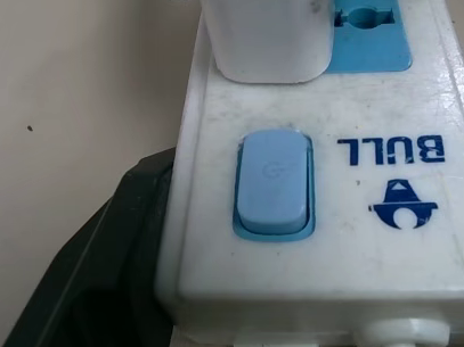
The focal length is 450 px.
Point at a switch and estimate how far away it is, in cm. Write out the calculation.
Position in the image: (271, 196)
Edges: (238, 181), (308, 182)
Apparent size = √((308 − 238)² + (182 − 181)²) = 70 px
Real size ≈ 1.1 cm
Depth = focal length × real size / apparent size = 450 × 1.1 / 70 = 7.1 cm
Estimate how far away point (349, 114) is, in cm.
8.4
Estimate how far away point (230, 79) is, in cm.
8.8
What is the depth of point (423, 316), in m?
0.069
